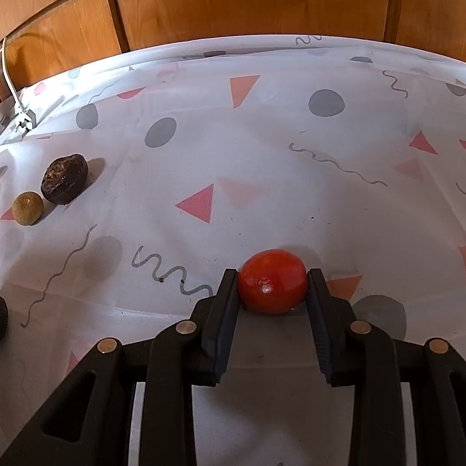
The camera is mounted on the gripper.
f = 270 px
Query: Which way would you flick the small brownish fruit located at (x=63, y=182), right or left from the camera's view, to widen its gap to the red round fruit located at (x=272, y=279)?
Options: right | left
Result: left
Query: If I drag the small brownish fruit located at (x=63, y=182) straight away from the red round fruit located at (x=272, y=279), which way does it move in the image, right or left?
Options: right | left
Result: left
